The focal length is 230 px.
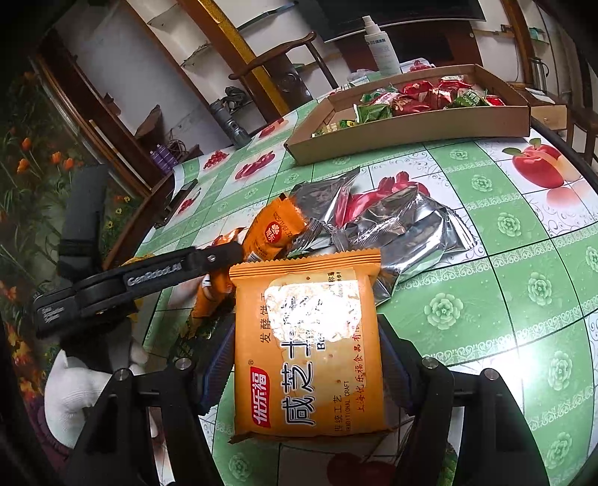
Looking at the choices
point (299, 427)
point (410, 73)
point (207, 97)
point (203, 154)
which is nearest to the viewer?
point (299, 427)

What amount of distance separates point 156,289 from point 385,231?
14.1 centimetres

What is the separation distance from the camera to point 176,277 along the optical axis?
0.394 feet

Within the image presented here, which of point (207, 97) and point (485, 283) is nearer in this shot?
point (485, 283)

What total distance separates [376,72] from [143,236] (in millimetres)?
1409

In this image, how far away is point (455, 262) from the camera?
0.405 feet

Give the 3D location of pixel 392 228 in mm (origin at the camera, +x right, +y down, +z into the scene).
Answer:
(54, -18, 134)

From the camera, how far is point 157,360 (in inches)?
7.92

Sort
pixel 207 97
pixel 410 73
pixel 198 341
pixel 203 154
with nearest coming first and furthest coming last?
pixel 198 341, pixel 410 73, pixel 207 97, pixel 203 154

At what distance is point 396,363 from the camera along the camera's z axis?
7.8 centimetres

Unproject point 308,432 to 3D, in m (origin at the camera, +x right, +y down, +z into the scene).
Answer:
(0.001, 0.072, 0.075)

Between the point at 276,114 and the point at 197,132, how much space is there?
2.305 ft

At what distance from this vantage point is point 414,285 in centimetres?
13.0

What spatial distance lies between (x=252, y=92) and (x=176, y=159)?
2.365 feet

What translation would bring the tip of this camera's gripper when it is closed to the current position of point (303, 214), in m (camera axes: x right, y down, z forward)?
(-0.002, -0.070, 0.051)

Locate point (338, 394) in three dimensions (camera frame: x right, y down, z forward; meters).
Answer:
(0.014, 0.057, 0.082)

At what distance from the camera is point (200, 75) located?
108.0 cm

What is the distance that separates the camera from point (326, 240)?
163 millimetres

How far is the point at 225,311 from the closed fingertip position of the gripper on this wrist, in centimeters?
9.1

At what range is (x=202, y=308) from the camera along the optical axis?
0.181 m

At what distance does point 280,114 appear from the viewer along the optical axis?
127.3cm

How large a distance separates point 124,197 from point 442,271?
1623 mm

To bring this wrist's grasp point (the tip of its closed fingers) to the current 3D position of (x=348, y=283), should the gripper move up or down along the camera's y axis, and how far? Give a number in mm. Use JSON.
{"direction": "up", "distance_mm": 24}

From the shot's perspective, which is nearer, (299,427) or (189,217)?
(299,427)

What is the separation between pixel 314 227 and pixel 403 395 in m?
0.132

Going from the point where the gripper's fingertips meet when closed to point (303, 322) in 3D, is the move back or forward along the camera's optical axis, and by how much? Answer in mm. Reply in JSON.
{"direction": "back", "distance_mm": 31}

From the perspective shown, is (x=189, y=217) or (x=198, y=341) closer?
(x=198, y=341)
